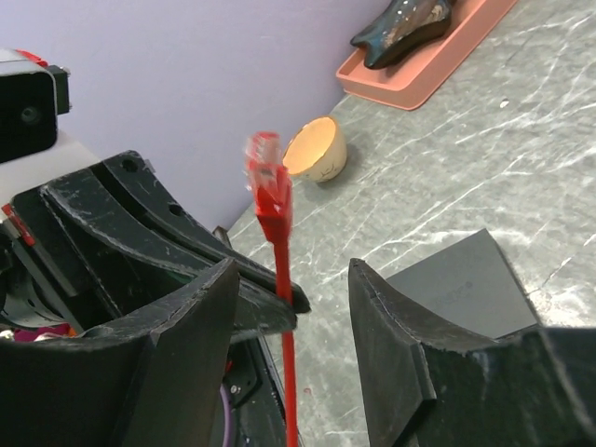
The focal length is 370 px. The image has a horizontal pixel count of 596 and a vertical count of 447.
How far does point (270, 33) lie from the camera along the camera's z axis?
0.65 meters

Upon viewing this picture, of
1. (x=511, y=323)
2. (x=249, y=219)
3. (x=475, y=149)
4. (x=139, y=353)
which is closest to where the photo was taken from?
(x=139, y=353)

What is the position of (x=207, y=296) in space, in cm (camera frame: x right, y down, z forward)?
(-2.7, 2.1, 10.1)

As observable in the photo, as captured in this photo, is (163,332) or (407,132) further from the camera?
(407,132)

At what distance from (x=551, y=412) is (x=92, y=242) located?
7.10 inches

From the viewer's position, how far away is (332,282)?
48.1 centimetres

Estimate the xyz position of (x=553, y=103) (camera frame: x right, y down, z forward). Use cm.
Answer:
(26.7, -12.6, 38.9)

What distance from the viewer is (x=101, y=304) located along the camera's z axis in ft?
0.58

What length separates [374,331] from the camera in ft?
0.28

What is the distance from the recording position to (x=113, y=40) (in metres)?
0.57

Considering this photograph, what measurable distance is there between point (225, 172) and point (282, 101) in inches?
7.07

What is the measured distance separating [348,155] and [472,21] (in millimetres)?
252

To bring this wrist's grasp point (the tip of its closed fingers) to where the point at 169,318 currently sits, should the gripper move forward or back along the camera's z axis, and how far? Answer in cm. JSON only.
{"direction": "back", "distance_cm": 6.5}

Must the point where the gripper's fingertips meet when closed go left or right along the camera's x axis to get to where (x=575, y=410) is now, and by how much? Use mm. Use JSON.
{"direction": "right", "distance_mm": 27}

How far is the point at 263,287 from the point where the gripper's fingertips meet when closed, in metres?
0.02

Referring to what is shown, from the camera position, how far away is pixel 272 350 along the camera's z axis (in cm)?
49.6

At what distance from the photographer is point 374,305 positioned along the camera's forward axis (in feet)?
0.30

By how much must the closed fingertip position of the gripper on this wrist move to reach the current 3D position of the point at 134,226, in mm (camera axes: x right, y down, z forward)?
(-72, -16, 17)

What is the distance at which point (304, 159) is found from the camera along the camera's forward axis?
56.4cm

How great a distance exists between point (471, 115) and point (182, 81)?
0.47m

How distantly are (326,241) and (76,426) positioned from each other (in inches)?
19.04

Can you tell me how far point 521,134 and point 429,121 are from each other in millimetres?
133

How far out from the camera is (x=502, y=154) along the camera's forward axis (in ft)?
1.32

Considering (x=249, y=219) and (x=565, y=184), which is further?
(x=249, y=219)

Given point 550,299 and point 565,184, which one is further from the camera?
point 565,184

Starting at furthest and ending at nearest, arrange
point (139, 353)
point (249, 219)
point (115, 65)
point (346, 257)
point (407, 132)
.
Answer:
point (249, 219), point (115, 65), point (407, 132), point (346, 257), point (139, 353)

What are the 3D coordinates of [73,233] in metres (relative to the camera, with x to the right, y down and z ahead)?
(-0.103, 0.005, 0.161)
